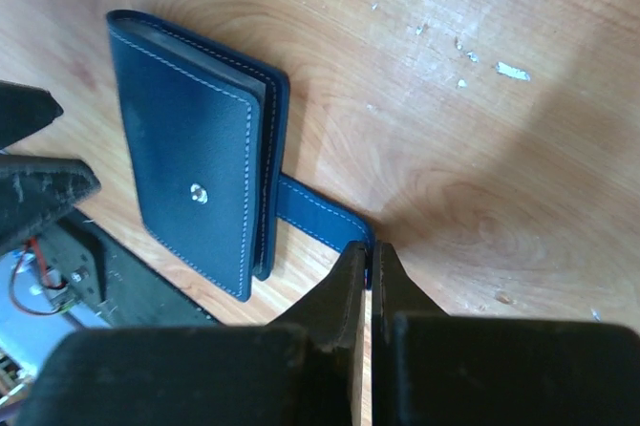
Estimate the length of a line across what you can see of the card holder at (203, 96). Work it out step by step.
Physical span ≈ 10.7 cm
Opposite edges: (136, 11), (273, 254)
Span in the image = √((273 - 136)² + (254 - 11)²) = 279 px
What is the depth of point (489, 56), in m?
0.10
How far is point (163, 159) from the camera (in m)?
0.16
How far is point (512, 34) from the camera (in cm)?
10.0
